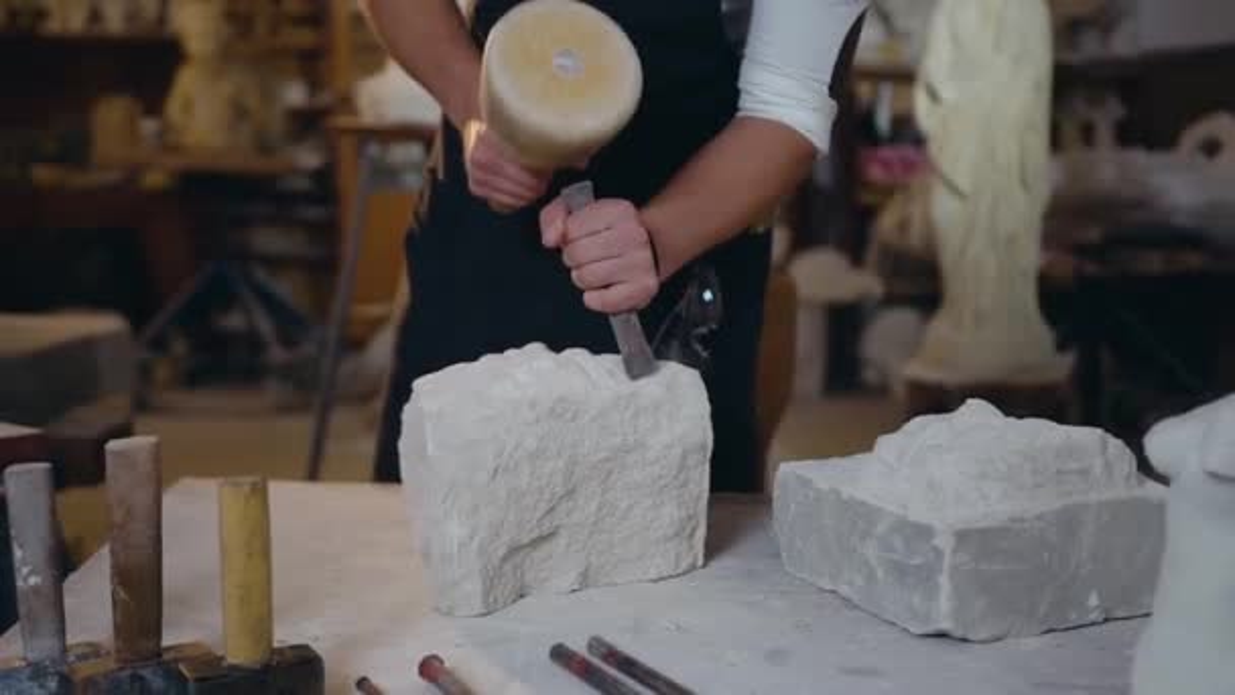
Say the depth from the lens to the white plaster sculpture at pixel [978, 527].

192.8 cm

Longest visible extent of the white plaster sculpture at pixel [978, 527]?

33.0 cm

